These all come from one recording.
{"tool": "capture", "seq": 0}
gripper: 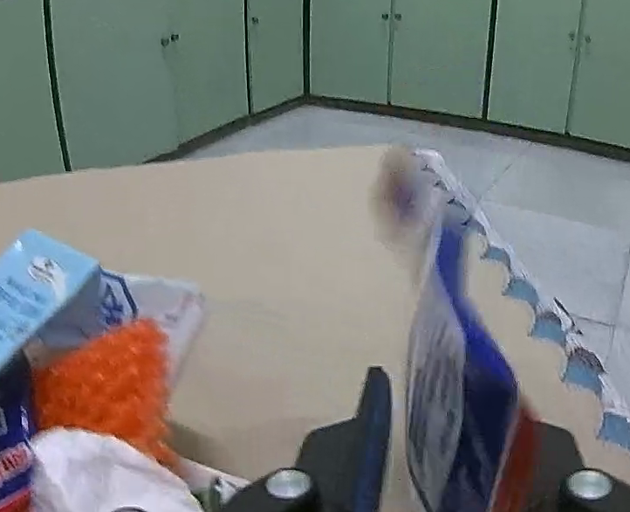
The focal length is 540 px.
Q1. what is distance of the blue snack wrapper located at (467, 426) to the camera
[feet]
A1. 0.3

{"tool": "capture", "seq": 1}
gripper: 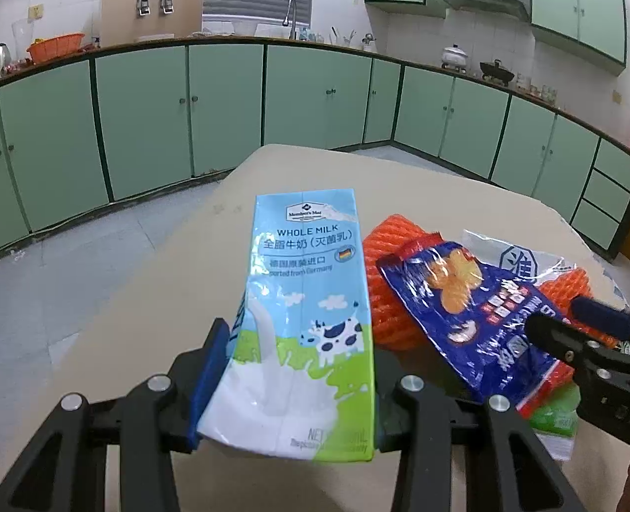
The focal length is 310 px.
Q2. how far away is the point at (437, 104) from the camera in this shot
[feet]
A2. 6.8

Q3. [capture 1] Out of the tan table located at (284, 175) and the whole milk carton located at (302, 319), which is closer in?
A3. whole milk carton

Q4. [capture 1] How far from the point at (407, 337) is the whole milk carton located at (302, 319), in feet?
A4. 0.3

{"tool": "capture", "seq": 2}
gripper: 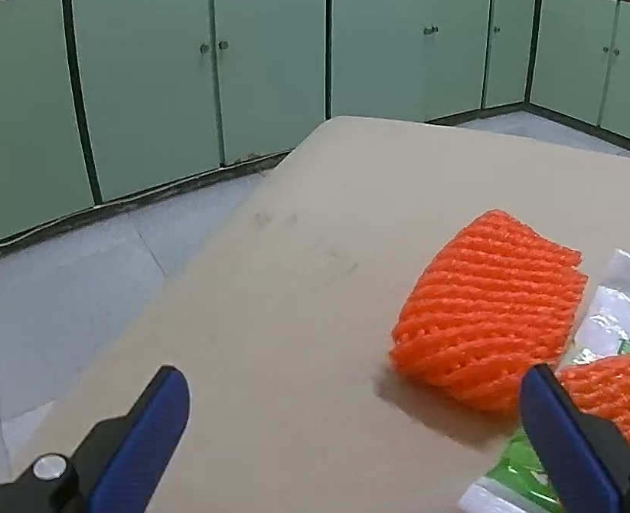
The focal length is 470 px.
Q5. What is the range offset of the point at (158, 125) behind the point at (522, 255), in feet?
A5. 3.8

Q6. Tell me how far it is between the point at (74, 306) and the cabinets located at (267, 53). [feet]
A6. 3.2

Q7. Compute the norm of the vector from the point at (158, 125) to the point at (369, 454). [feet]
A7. 4.6

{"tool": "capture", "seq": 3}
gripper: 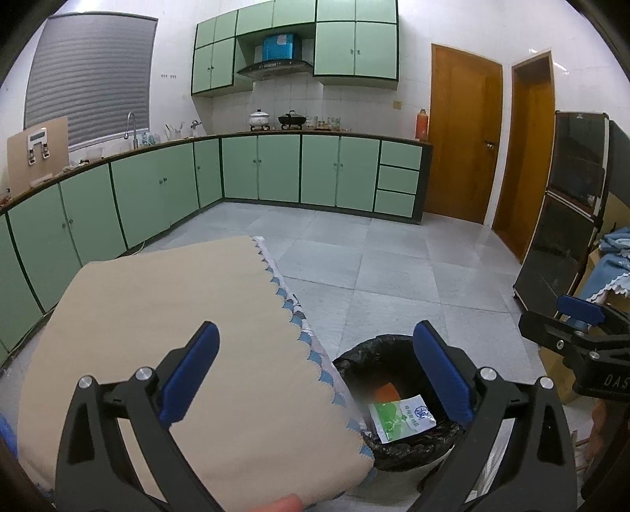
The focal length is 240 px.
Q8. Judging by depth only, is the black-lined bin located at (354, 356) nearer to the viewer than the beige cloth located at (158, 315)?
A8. no

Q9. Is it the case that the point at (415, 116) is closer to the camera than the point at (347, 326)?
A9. no

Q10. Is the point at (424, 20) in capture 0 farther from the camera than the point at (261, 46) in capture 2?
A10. yes

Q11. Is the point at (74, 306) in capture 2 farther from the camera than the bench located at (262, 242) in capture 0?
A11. yes

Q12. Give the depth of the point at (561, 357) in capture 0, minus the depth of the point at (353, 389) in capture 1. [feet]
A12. 0.5

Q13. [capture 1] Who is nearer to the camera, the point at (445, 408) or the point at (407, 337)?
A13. point at (445, 408)

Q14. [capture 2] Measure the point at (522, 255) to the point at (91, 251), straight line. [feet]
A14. 4.3

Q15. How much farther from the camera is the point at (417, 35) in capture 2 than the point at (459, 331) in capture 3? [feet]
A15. 2.4

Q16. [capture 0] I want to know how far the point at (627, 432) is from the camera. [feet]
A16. 0.6

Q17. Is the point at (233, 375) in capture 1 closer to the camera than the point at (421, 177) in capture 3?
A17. yes

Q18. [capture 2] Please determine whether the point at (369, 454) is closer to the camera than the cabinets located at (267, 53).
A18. yes

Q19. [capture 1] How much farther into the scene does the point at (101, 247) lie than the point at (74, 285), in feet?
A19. 0.6

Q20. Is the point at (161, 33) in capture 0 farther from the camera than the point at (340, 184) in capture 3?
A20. no

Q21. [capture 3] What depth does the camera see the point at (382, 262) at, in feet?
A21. 5.2

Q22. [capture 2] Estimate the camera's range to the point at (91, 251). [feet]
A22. 4.2

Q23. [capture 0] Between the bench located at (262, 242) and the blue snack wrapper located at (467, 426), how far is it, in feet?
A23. 0.9

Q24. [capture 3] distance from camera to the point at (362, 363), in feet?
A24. 1.8

